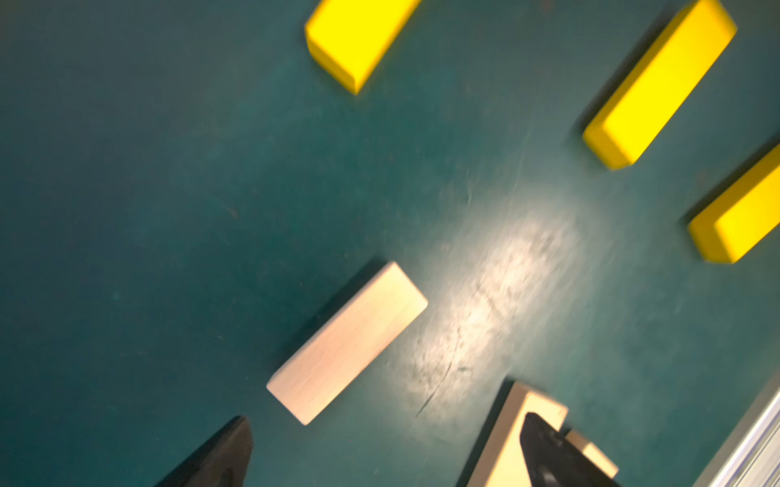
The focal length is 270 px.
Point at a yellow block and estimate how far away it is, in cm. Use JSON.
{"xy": [667, 73], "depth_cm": 15.0}
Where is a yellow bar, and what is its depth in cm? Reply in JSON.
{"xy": [353, 29], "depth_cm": 12.5}
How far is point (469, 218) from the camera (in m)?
0.155
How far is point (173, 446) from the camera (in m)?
0.146
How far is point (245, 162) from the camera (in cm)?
13.7
